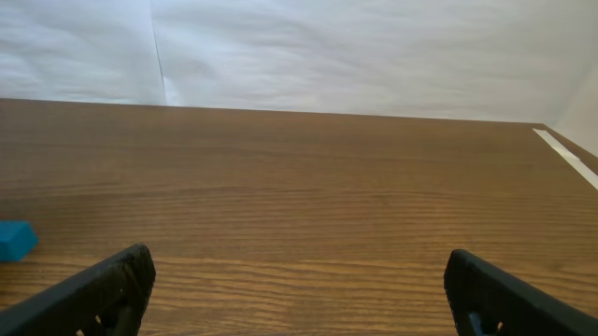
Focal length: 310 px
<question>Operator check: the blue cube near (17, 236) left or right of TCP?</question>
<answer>Compared with the jaws, the blue cube near (17, 236) is off to the left.</answer>
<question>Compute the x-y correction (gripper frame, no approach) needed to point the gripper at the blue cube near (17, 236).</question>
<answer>Aligning the claw with the blue cube near (17, 236) in gripper coordinates takes 0.265 metres left and 0.114 metres down.</answer>
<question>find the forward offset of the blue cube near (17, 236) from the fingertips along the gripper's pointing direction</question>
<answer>The forward offset of the blue cube near (17, 236) from the gripper's fingertips along the gripper's pointing direction is 0.142 metres.</answer>
